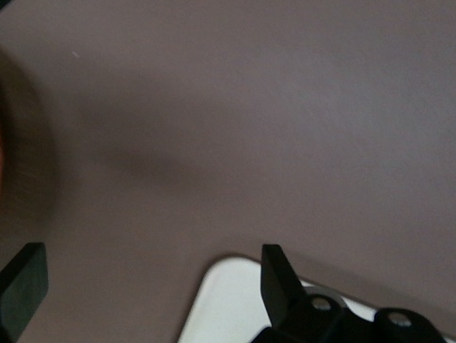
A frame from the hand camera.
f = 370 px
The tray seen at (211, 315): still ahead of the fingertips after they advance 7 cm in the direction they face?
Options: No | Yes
Yes
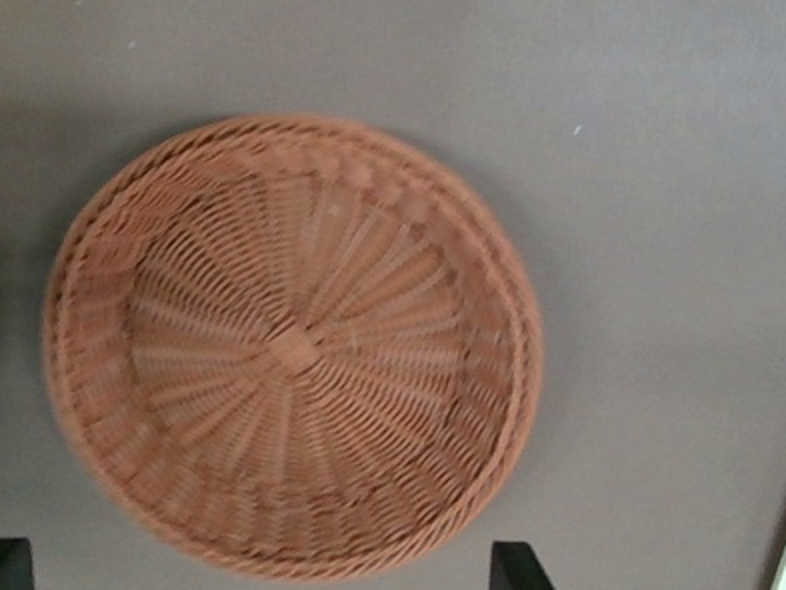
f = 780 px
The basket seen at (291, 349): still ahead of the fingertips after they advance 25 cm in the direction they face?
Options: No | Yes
Yes
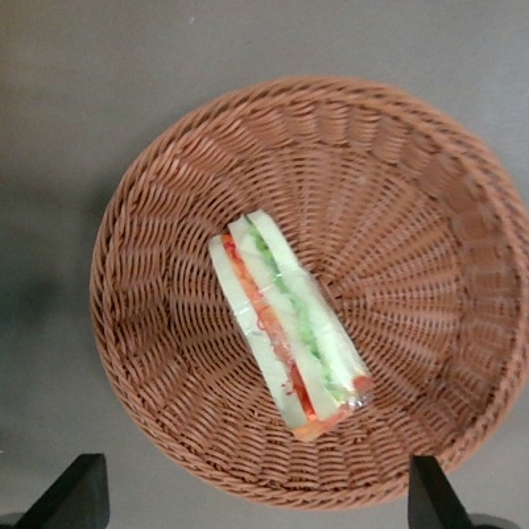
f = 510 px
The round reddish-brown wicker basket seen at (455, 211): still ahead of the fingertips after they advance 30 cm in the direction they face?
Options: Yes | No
No
